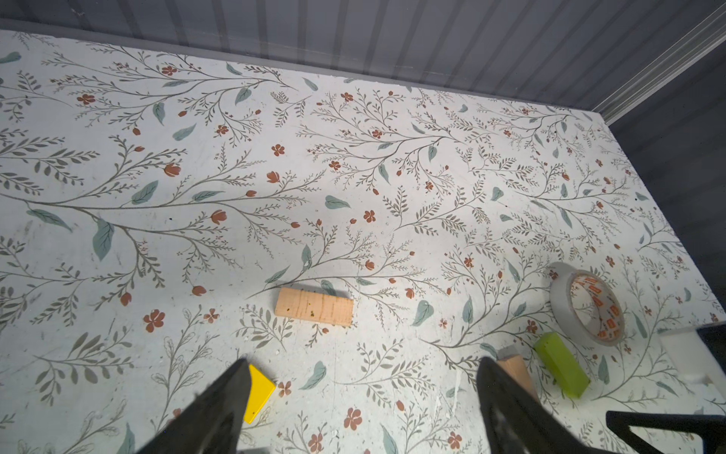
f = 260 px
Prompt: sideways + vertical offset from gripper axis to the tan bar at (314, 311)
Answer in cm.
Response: Left by 5 centimeters, then down by 9 centimeters

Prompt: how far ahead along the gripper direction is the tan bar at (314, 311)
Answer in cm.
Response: 13 centimeters

